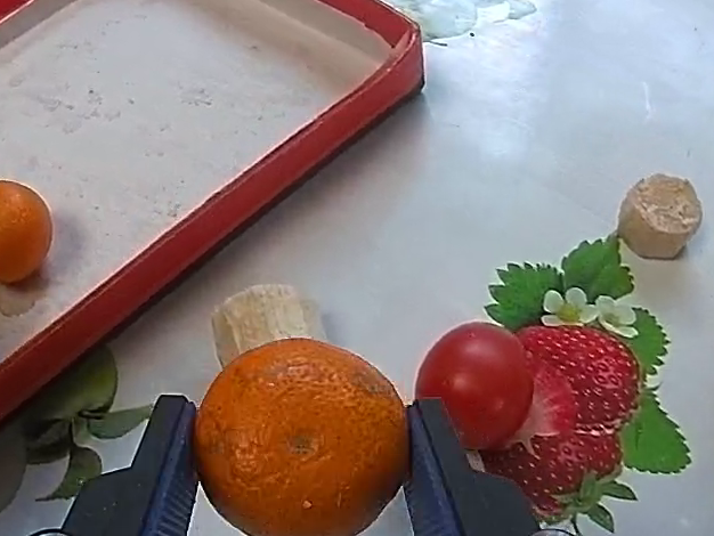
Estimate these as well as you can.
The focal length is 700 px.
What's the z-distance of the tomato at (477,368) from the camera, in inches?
6.7 inches
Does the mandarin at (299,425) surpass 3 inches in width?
No
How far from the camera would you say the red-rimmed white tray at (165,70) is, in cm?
29.7 centimeters
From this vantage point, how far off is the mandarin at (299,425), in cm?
10.4 centimeters
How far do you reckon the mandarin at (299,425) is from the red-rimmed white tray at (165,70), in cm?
22.5 centimeters
